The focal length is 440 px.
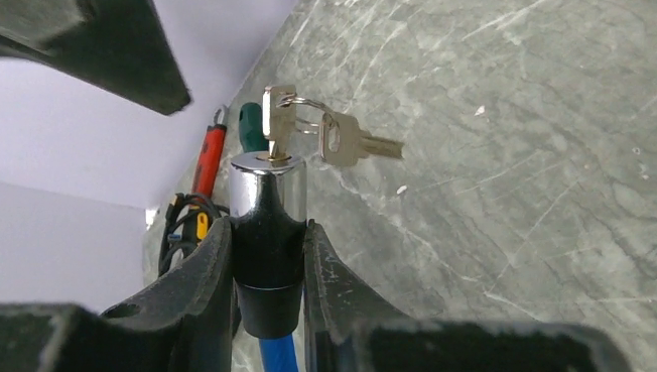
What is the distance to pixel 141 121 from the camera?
0.561m

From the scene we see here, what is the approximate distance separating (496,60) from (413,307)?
14.8 centimetres

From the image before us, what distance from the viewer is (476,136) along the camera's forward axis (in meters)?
0.251

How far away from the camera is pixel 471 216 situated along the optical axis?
24.3 cm

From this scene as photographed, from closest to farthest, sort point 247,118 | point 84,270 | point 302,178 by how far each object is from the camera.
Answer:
point 302,178 < point 247,118 < point 84,270

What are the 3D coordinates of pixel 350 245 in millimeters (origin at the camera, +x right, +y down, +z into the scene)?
(14, 41, 307)

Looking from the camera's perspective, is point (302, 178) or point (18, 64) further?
point (18, 64)

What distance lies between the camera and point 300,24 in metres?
0.427

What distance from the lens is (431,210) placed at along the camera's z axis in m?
0.262

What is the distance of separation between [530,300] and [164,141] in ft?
1.709

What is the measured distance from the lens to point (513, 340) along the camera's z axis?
3.5 cm

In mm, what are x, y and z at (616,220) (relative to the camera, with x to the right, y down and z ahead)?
(120, 14, 192)

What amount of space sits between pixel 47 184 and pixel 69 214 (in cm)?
5.2

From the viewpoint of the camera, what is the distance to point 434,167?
267 mm

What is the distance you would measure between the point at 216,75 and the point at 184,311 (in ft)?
1.685

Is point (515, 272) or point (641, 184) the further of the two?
point (515, 272)

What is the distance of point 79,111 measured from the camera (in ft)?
1.715

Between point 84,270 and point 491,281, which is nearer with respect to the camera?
point 491,281

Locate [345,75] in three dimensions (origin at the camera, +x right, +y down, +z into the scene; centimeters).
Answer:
(1.3, -9.0, 35.5)

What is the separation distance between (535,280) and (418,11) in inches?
7.69

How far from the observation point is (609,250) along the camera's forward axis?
19.1 cm

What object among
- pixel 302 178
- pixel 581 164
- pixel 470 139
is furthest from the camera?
pixel 470 139

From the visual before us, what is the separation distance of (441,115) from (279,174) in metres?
0.172
